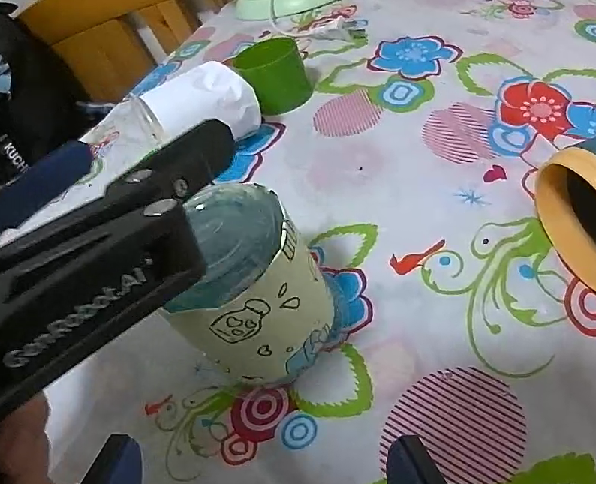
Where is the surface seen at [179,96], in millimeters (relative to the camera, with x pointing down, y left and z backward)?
(-99, 76, -292)

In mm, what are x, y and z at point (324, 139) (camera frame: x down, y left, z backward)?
(-71, -19, -312)

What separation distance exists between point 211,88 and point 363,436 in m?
0.238

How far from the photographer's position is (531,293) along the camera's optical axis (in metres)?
0.192

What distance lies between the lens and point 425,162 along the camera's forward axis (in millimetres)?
268

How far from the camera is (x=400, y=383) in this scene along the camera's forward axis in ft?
0.603

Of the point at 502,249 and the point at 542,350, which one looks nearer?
the point at 542,350

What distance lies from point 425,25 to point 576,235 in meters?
0.286

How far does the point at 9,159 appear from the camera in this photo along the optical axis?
2.791 ft

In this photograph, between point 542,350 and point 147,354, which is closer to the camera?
point 542,350

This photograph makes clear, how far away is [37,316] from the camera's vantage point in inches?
3.28

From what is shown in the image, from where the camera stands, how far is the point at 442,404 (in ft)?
0.564

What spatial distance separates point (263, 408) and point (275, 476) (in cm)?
3.3

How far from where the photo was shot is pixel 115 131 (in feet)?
1.442

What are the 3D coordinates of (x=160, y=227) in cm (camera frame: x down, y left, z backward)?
(-0.4, 3.1, -10.1)

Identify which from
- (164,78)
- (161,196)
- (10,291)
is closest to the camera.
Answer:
(10,291)

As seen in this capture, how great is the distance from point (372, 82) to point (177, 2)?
1.781 feet

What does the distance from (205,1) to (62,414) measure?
71.4cm

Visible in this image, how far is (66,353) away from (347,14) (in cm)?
47.6

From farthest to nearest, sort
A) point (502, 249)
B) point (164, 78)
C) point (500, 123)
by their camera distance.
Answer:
point (164, 78) → point (500, 123) → point (502, 249)

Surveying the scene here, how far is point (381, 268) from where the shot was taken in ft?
0.742

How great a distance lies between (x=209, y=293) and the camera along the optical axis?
158mm
